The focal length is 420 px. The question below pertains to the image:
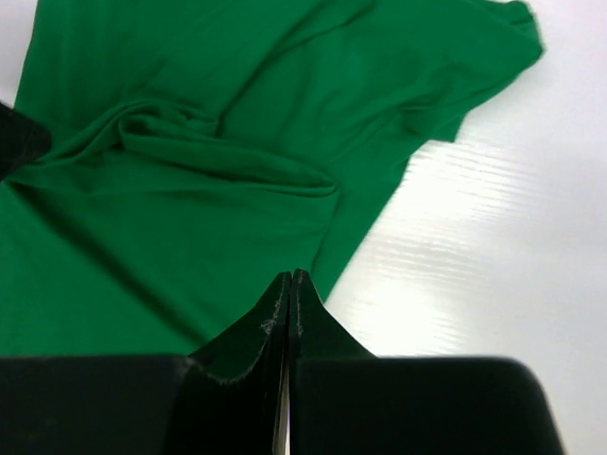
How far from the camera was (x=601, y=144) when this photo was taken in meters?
0.244

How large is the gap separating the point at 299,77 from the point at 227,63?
41mm

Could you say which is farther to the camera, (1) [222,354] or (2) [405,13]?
(2) [405,13]

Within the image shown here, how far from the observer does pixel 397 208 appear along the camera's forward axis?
0.257m

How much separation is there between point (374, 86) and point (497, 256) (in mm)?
129

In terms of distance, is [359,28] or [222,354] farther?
[359,28]

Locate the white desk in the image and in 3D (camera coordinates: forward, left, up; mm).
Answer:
(519, 232), at (256, -133, -3)

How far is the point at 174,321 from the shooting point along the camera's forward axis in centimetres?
25.2

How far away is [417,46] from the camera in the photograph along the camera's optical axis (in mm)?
221

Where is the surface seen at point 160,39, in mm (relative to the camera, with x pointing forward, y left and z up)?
(236, 81, 106)

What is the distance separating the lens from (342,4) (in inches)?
8.91

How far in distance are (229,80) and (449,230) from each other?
15.8cm

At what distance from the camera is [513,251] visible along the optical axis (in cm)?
25.9

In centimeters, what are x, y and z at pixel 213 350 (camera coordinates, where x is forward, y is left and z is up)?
(8.0, 1.7, -2.3)

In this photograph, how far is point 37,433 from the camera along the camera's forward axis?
30 mm

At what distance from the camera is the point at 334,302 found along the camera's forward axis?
270mm

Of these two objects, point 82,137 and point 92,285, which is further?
point 92,285
